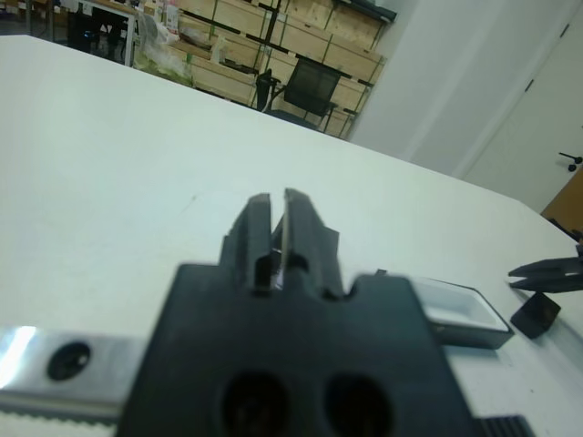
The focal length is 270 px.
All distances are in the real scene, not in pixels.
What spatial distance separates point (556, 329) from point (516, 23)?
148.17 inches

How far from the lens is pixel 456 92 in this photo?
115.28 inches

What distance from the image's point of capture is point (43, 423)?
9.7 centimetres

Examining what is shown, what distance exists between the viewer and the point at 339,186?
0.425 m

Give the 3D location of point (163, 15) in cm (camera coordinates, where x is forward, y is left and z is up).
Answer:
(270.4, 116.7, 208.6)

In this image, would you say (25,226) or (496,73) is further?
(496,73)

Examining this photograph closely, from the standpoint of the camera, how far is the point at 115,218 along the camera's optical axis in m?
0.203

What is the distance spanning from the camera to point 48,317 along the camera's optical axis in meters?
0.132

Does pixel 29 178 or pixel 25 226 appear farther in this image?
pixel 29 178

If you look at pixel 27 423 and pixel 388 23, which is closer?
pixel 27 423

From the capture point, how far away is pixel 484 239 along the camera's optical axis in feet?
1.441

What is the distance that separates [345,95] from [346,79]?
0.552 feet

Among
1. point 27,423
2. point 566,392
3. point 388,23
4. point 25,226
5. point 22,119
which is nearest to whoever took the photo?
point 27,423

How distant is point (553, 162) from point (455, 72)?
130.8 cm

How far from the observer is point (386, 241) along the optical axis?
0.318 meters

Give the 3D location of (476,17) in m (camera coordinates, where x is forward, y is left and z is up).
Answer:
(2.606, -1.992, 2.034)

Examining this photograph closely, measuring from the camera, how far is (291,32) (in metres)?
3.041

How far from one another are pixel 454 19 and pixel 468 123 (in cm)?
108.4

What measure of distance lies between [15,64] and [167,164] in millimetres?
355

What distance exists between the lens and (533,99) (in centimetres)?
273.9

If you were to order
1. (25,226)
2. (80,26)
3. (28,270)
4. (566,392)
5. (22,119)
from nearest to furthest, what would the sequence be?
(28,270) < (25,226) < (566,392) < (22,119) < (80,26)

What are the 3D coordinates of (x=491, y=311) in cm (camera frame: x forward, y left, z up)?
(22.7, -18.2, -7.8)

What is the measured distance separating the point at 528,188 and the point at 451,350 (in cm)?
339.3
